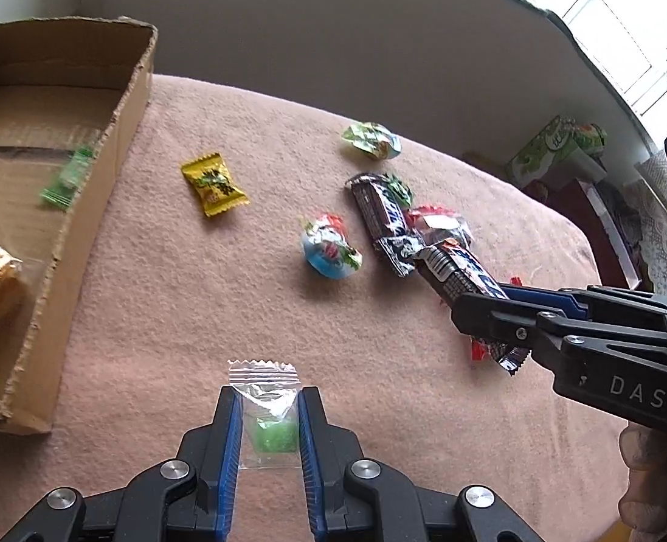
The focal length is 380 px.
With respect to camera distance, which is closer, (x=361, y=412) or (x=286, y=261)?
(x=361, y=412)

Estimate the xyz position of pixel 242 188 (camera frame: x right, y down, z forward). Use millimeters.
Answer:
(-59, -56, 239)

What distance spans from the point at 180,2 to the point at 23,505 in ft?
2.447

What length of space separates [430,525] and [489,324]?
10.5cm

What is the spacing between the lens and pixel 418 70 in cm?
70.9

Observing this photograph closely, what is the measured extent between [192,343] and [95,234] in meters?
0.082

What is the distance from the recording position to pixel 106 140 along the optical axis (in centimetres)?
14.2

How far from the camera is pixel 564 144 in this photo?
2.580 feet

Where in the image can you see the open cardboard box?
(82,238)

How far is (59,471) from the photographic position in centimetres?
11.9

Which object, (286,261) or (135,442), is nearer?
(135,442)

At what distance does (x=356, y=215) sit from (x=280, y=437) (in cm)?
19.4

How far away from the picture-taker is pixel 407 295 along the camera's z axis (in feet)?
0.850

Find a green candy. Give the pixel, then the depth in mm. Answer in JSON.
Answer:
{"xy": [67, 184], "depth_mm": 176}

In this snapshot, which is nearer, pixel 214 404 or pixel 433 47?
pixel 214 404

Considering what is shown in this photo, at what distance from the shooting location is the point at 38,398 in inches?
4.13

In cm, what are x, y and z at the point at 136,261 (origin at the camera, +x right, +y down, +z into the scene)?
(-10.7, -0.7, 18.5)

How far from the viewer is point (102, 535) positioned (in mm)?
51

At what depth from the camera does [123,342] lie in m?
0.163
